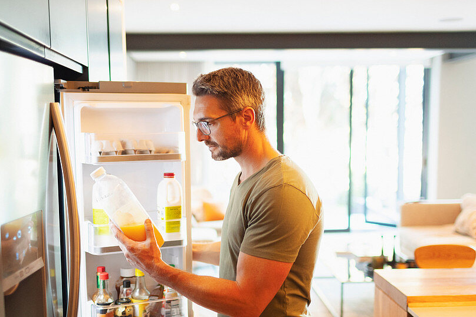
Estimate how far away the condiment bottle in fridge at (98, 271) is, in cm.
166.7
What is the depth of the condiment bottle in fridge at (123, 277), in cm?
173.3
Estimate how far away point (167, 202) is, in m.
1.713
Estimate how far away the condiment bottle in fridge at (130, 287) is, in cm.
170.9
